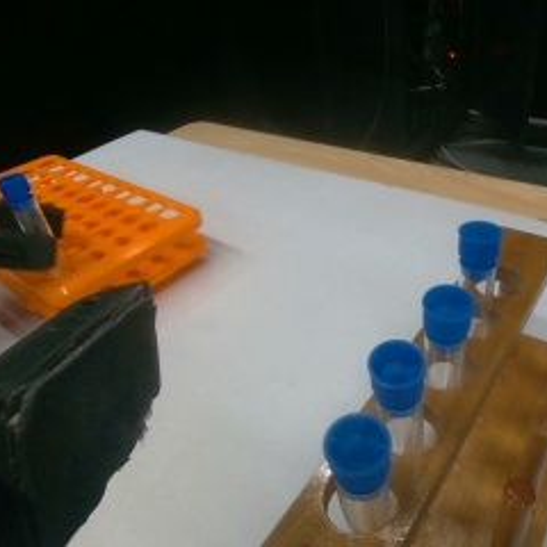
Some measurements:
Suppose a robot must pull the blue cap seen at (358, 443), not push it, so it ends up further off-centre in the image. Which side of the blue cap seen at (358, 443) should the gripper hold, right or left? -> right
Suppose the blue cap seen at (358, 443) moved straight down the image without any sideways drift. Would it end up in the left half of the frame? -> no
Measured horizontally, which side edge of the photo is a shorter distance from the test tube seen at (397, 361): left or right? -> right
